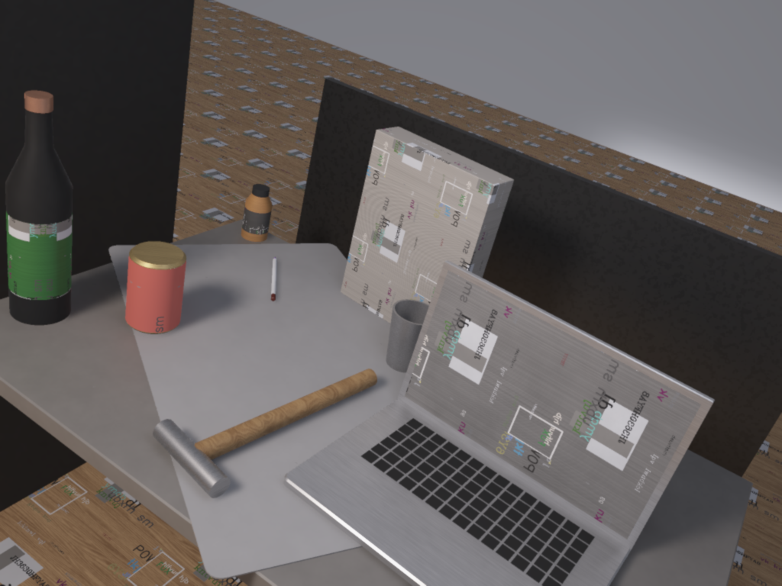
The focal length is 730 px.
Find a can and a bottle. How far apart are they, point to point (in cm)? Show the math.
Can: at (155, 287), depth ≈ 96.4 cm
Bottle: at (256, 214), depth ≈ 128.9 cm
Gap in the image plane ≈ 15.1 cm
Depth gap = 128.9 − 96.4 = 32.5 cm
Total distance = √(gap in the image plane² + depth gap²) = √(15.1² + 32.5²) = 35.8 cm
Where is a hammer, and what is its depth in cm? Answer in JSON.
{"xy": [249, 431], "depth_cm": 84.8}
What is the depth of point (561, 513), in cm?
86.1
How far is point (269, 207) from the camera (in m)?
1.294
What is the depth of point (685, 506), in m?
0.946
